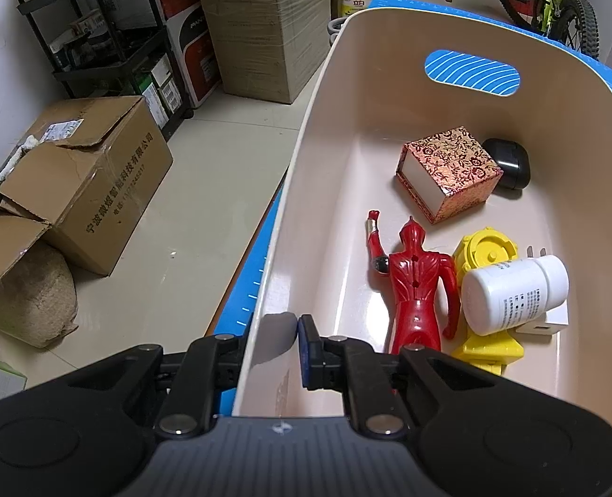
Could you estimate how far the red patterned box at pixel <447, 173> is from the camera? A rough figure will do.
approx. 227 millimetres
distance from camera to the white bottle at pixel <513, 293>? A rough figure will do.
approx. 164 millimetres
Estimate depth: the spot at pixel <296, 229>. A rough figure will do.
approx. 137 millimetres
What distance is the black case at pixel <511, 164> from the camera at? A rough figure will do.
approx. 247 millimetres
What's the camera depth reading for the spot at pixel <507, 161>? A rough figure will do.
approx. 248 millimetres
Would you say the spot at pixel <276, 289> sits under 200 millimetres away from the camera?
yep
In terms of depth, which comes first from the camera: the spot at pixel <246, 384> or the spot at pixel <255, 88>?
the spot at pixel <246, 384>
